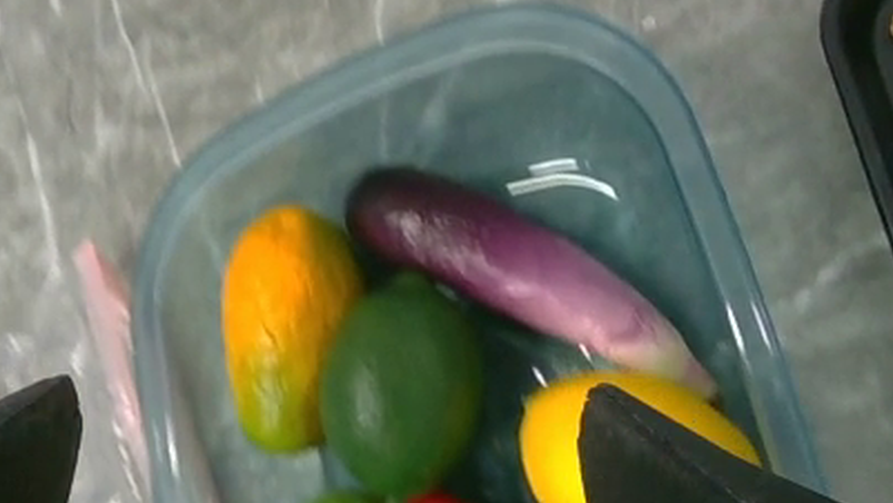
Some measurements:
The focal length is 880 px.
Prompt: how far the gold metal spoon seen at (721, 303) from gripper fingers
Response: I can't find the gold metal spoon in this picture.

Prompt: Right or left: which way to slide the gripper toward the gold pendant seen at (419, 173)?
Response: I'd need a view that shows the gold pendant, and this one doesn't.

Prompt: Find any food and give the pixel.
Response: (404, 499)

